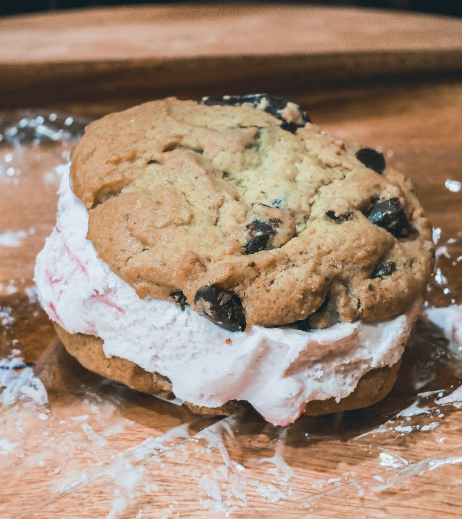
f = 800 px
Comparing the spot at pixel (349,281) and the dark chocolate chunk @ (255,101), the more distant object is the dark chocolate chunk @ (255,101).
In camera coordinates, the top cookie @ (250,215) has a depth of 15.6 cm.
The range from the camera to the bottom cookie @ (162,385) is 16.2 cm.
In camera coordinates, the spot at pixel (351,313) has a depth of 15.0 cm.
From the look of it, the spot at pixel (131,176) is 16.4 cm from the camera.
The spot at pixel (155,164) sits 16.6 cm from the camera.
Measured in 3D, the distance from the bottom cookie @ (162,385) to the top cookie @ (250,215) is 3.9 cm.
